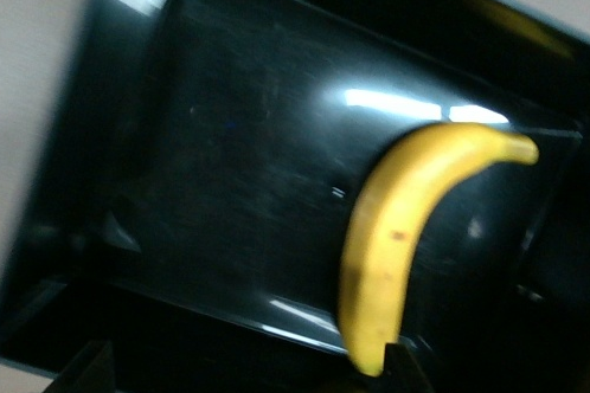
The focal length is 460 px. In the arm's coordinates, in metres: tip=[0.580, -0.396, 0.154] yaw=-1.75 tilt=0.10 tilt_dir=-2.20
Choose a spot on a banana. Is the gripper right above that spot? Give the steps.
Banana: pixel (430, 160)
Going straight down, the gripper lands at: (241, 255)
Offset right in the image ≈ 0.118 m
Offset up in the image ≈ 0.065 m
Image right, in the arm's axes = (cos(yaw), sin(yaw)) = (cos(-1.75), sin(-1.75)) = (-0.178, -0.984)
Image up, in the arm's axes = (-sin(yaw), cos(yaw)) = (0.984, -0.178)
Move = offset right * image right + offset up * image up = 0.118 * (-0.178, -0.984) + 0.065 * (0.984, -0.178) = (0.043, -0.128) m
Goal = tip + move = (0.580, -0.396) + (0.043, -0.128) = (0.623, -0.524) m
Length of the move = sqrt(0.043^2 + (-0.128)^2) = 0.135 m
Lined up (within 0.02 m)? 0.135 >= 0.02, so no
